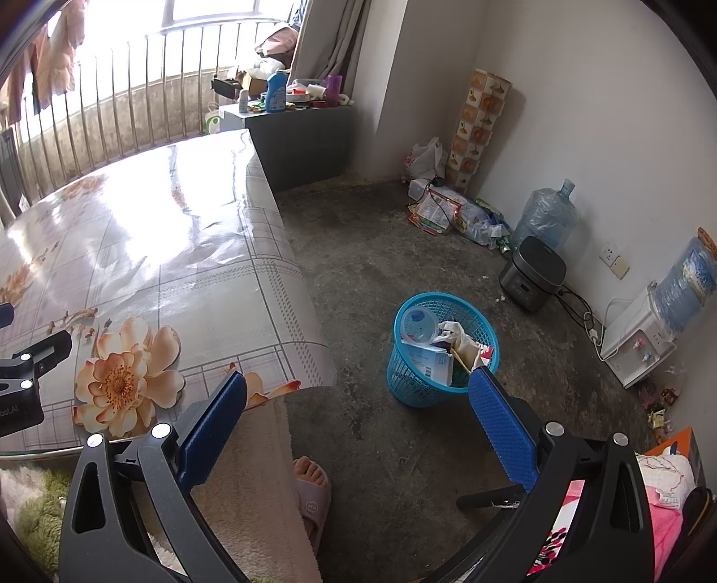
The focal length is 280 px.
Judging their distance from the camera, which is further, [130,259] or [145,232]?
[145,232]

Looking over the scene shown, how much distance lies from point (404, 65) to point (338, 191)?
0.742m

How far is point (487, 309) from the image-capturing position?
3.099ft

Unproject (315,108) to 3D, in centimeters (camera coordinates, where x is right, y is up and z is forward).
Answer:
(-18.3, 84.1, 102.3)

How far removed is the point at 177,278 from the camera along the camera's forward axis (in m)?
0.225

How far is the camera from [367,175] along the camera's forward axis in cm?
138.7

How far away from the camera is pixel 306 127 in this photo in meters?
1.059

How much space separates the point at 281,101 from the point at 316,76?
0.485 metres

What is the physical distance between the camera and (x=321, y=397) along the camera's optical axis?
25.88 inches

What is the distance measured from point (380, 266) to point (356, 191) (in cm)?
54.4

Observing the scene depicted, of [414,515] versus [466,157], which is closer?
[414,515]

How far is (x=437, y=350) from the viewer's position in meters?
0.522

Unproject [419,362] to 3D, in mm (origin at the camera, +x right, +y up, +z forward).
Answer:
(130, -136, 546)

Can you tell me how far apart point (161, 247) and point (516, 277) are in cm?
107.2

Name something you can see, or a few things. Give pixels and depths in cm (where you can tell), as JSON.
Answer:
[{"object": "blue plastic basket", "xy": [442, 354], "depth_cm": 51.1}, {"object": "water dispenser", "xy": [645, 340]}, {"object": "water jug", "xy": [544, 218]}, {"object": "grey cabinet", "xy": [295, 139], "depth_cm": 106.9}, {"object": "rice cooker", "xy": [533, 273], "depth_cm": 85.1}]

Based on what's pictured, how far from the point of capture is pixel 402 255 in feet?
3.463

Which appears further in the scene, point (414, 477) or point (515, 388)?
point (515, 388)

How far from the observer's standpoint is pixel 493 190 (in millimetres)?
1395
